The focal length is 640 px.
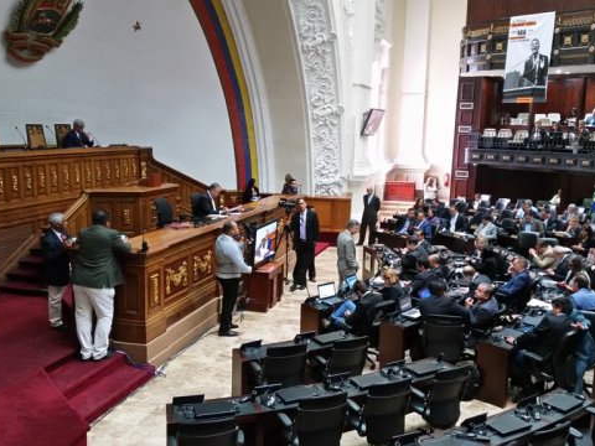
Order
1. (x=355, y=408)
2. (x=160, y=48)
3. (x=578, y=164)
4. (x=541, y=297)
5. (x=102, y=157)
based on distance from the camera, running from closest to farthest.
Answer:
1. (x=355, y=408)
2. (x=541, y=297)
3. (x=102, y=157)
4. (x=160, y=48)
5. (x=578, y=164)

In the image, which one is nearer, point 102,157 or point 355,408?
point 355,408

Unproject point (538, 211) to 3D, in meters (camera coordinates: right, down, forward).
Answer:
(6.19, -0.30, 16.14)

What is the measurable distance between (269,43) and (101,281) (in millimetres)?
10162

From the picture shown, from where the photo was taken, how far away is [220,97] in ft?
52.6

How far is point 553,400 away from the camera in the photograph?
5.54 meters

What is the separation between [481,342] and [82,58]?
10188 millimetres

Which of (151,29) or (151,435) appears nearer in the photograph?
(151,435)

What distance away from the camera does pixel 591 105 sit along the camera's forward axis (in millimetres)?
21553

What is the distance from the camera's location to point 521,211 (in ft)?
52.6

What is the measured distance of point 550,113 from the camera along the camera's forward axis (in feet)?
74.3

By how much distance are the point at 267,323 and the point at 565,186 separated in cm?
1651

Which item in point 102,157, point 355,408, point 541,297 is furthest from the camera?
point 102,157

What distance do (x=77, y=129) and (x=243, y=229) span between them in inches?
157

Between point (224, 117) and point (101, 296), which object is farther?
point (224, 117)

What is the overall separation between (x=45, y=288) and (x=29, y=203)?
1.65m

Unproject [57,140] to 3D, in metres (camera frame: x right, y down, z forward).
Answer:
(-4.63, -1.60, 12.55)

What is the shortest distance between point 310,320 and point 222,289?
1.45 m

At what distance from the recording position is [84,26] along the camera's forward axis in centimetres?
1325

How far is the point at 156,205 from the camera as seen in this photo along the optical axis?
1077cm

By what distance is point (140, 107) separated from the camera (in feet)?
48.8

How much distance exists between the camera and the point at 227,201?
15744mm

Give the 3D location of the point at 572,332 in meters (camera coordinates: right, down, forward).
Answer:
(2.91, 1.16, 6.65)
